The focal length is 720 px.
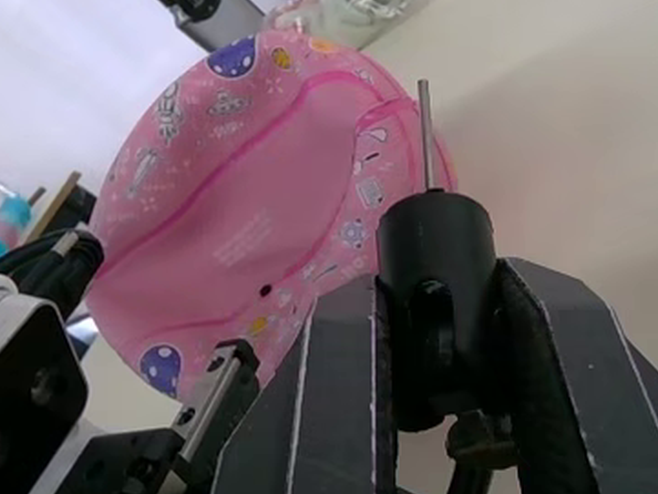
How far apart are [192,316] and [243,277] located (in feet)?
0.098

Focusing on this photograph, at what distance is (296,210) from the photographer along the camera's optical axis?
0.304 m

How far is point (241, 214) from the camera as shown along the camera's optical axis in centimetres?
31.3

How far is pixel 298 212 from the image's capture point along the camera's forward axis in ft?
0.997

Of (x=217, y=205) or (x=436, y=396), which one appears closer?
(x=436, y=396)

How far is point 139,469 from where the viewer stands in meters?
0.184

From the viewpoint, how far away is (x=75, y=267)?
0.218 meters

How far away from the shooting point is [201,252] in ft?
1.060

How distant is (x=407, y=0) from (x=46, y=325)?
0.534 meters

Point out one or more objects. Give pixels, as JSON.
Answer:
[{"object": "needle", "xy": [425, 130]}]

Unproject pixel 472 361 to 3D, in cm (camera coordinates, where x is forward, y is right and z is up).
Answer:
(8.6, 1.7, -1.4)

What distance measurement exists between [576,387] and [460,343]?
0.021m

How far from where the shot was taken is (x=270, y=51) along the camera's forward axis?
0.971ft

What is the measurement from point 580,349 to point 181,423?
0.151m

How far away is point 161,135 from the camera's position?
0.313 metres

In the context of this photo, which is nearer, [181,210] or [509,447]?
[509,447]

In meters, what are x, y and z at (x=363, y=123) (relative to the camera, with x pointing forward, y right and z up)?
(0.278, 0.013, 0.048)

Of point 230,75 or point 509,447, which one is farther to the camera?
point 230,75
